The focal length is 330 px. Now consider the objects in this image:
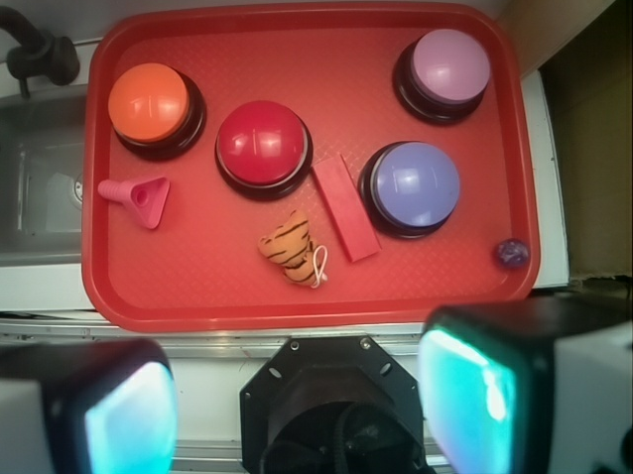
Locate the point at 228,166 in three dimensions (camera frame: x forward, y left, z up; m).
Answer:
(0.266, 0.072, 0.058)

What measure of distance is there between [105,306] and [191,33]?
0.266 meters

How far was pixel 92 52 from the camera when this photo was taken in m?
0.303

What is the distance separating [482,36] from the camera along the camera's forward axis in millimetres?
315

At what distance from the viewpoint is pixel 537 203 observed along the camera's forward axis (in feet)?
1.038

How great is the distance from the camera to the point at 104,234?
0.916ft

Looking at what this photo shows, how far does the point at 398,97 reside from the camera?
303 millimetres

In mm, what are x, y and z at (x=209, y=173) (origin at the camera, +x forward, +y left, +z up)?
(291, 96, 58)

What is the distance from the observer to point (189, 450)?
0.884 feet

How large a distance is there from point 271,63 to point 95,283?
0.254 metres

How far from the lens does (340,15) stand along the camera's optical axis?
0.985ft

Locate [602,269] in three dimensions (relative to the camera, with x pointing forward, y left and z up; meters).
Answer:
(0.292, -0.267, -0.030)

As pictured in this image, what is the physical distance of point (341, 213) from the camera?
11.04 inches

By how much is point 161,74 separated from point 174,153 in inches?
2.57

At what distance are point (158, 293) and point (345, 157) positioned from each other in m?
0.207

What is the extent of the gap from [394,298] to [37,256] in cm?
33.3

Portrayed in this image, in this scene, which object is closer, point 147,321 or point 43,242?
point 147,321

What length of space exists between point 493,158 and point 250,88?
23.6 cm

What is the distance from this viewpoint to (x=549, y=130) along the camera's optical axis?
12.81 inches
